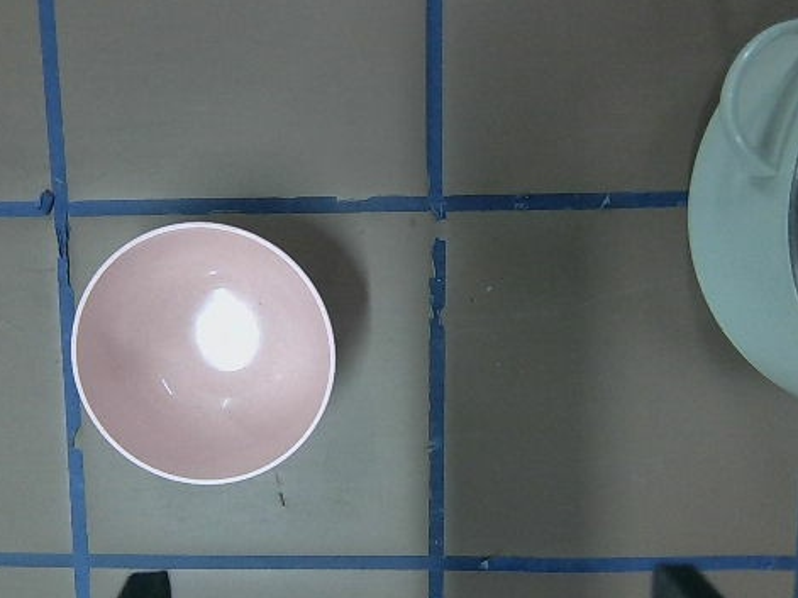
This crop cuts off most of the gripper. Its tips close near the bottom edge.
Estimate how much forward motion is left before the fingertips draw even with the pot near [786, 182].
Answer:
About 203mm along the axis.
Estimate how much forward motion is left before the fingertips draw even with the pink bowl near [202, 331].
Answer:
About 340mm along the axis.
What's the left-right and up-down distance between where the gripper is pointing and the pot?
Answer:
Just 187mm right and 93mm up.
